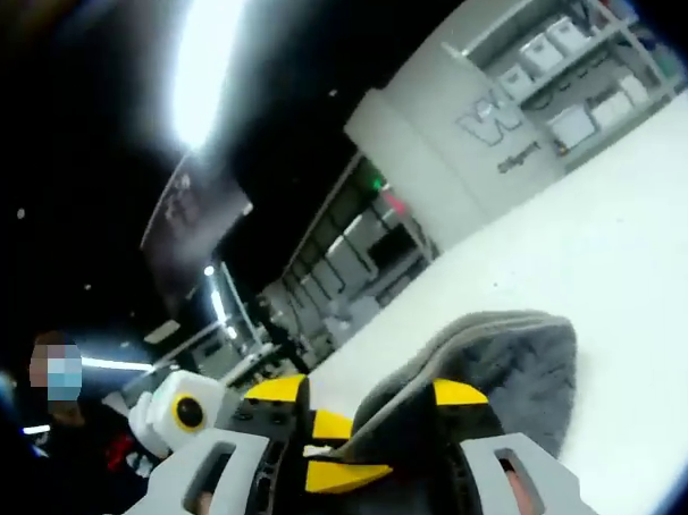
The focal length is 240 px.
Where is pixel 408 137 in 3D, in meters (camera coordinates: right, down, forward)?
(0.699, -1.357, 2.408)

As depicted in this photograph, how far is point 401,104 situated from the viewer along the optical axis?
239.0 centimetres

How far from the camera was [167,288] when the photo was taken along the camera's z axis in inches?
28.43

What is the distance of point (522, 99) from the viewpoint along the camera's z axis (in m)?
1.131

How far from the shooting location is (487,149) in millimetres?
1981

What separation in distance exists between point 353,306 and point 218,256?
188.0cm

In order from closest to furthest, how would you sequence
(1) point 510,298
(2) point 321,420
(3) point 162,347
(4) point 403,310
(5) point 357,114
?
(2) point 321,420, (1) point 510,298, (4) point 403,310, (5) point 357,114, (3) point 162,347

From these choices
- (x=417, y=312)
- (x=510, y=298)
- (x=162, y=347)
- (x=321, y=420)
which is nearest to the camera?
(x=321, y=420)

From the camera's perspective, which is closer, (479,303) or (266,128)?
(479,303)

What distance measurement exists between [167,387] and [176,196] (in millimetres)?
720

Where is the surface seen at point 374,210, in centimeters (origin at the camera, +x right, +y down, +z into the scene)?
(49.6, -78.7, 394.7)

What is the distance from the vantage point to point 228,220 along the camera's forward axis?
0.579 metres

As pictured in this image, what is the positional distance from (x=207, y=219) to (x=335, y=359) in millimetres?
525

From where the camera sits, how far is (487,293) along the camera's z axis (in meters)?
0.329

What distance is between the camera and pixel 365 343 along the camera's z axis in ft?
1.840

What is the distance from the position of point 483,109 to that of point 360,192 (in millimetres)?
2482

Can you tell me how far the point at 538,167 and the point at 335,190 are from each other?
3345 mm

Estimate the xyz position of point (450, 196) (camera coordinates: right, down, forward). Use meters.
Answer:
(1.137, -0.670, 2.375)

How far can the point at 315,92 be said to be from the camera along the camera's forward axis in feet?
7.044

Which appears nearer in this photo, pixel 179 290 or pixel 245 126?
pixel 179 290

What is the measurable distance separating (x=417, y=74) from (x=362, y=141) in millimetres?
1125

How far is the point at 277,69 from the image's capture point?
1.639m
